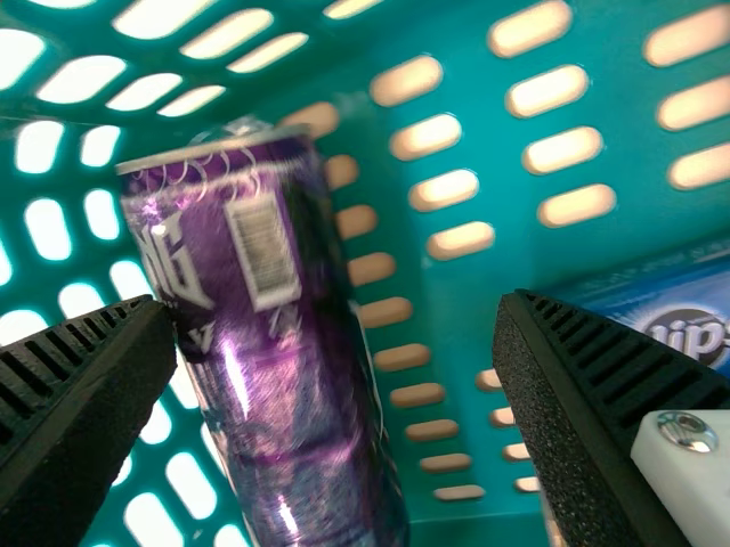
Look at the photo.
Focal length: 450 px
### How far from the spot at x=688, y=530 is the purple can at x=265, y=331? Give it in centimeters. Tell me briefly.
About 9.1 centimetres apart.

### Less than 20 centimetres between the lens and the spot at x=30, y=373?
Yes.

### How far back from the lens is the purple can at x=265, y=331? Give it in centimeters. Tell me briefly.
I'd estimate 11.6 centimetres.

